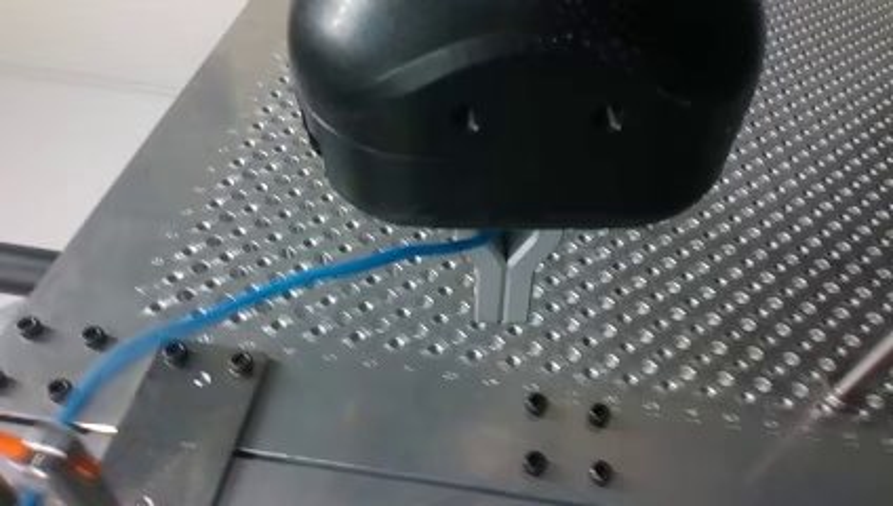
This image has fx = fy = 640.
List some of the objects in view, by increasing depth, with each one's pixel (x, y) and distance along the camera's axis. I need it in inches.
1. metal plate: [175, 443], 10.7 in
2. black bolt: [57, 391], 11.3 in
3. black bolt: [536, 462], 11.3 in
4. black bolt: [599, 473], 11.4 in
5. black bolt: [175, 355], 11.6 in
6. black bolt: [241, 363], 11.7 in
7. black bolt: [95, 336], 11.9 in
8. black bolt: [28, 327], 11.9 in
9. black bolt: [599, 414], 12.2 in
10. black bolt: [536, 403], 12.2 in
11. metal rod: [856, 388], 12.7 in
12. metal plate: [685, 359], 13.4 in
13. metal rod: [22, 268], 14.4 in

